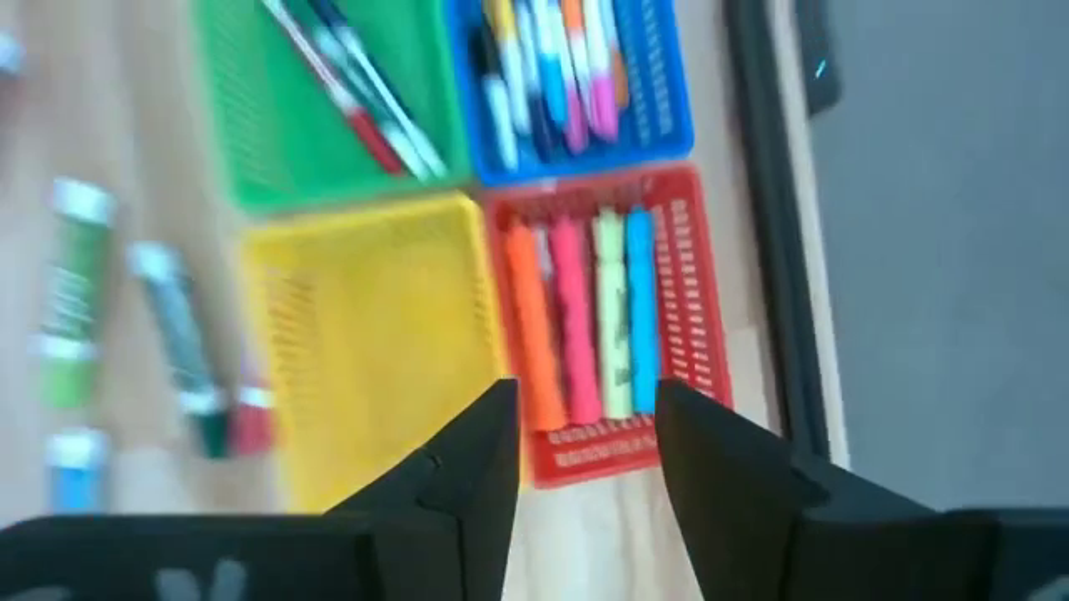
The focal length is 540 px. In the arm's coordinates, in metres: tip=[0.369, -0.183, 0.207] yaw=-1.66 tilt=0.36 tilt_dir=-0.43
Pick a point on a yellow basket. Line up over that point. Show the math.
Yellow basket: pixel (369, 286)
Spot straight below the gripper: (512, 327)
Error right in the image ≈ -0.080 m
Error up in the image ≈ 0.023 m
Image right, in the arm's axes = (cos(yaw), sin(yaw)) = (cos(-1.66), sin(-1.66)) = (-0.089, -0.996)
Image up, in the arm's axes = (-sin(yaw), cos(yaw)) = (0.996, -0.089)
Move = error right × image right + error up × image up = -0.080 × (-0.089, -0.996) + 0.023 × (0.996, -0.089) = (0.030, 0.078) m
New position = tip + move = (0.369, -0.183) + (0.030, 0.078) = (0.399, -0.105) m
Distance to move = √(0.030² + 0.078²) = 0.084 m
Lined up already (within 0.02 m)? 0.084 ≥ 0.02, so no
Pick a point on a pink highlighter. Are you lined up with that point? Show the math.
Pink highlighter: pixel (585, 399)
Spot straight below the gripper: (512, 327)
Error right in the image ≈ 0.041 m
Error up in the image ≈ -0.041 m
Image right, in the arm's axes = (cos(yaw), sin(yaw)) = (cos(-1.66), sin(-1.66)) = (-0.089, -0.996)
Image up, in the arm's axes = (-sin(yaw), cos(yaw)) = (0.996, -0.089)
Move = error right × image right + error up × image up = 0.041 × (-0.089, -0.996) + (-0.041) × (0.996, -0.089) = (-0.044, -0.037) m
New position = tip + move = (0.369, -0.183) + (-0.044, -0.037) = (0.325, -0.220) m
Distance to move = √((-0.044)² + (-0.037)²) = 0.057 m
Lined up (within 0.02 m)? 0.057 ≥ 0.02, so no
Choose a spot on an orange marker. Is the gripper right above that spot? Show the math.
Orange marker: pixel (543, 403)
Spot straight below the gripper: (512, 327)
Error right in the image ≈ 0.018 m
Error up in the image ≈ -0.043 m
Image right, in the arm's axes = (cos(yaw), sin(yaw)) = (cos(-1.66), sin(-1.66)) = (-0.089, -0.996)
Image up, in the arm's axes = (-sin(yaw), cos(yaw)) = (0.996, -0.089)
Move = error right × image right + error up × image up = 0.018 × (-0.089, -0.996) + (-0.043) × (0.996, -0.089) = (-0.044, -0.014) m
New position = tip + move = (0.369, -0.183) + (-0.044, -0.014) = (0.325, -0.197) m
Distance to move = √((-0.044)² + (-0.014)²) = 0.046 m
Lined up (within 0.02 m)? 0.046 ≥ 0.02, so no
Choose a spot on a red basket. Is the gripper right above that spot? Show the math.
Red basket: pixel (577, 453)
Spot straight below the gripper: (512, 327)
Error right in the image ≈ 0.034 m
Error up in the image ≈ -0.067 m
Image right, in the arm's axes = (cos(yaw), sin(yaw)) = (cos(-1.66), sin(-1.66)) = (-0.089, -0.996)
Image up, in the arm's axes = (-sin(yaw), cos(yaw)) = (0.996, -0.089)
Move = error right × image right + error up × image up = 0.034 × (-0.089, -0.996) + (-0.067) × (0.996, -0.089) = (-0.070, -0.028) m
New position = tip + move = (0.369, -0.183) + (-0.070, -0.028) = (0.299, -0.211) m
Distance to move = √((-0.070)² + (-0.028)²) = 0.075 m
Lined up (within 0.02 m)? 0.075 ≥ 0.02, so no
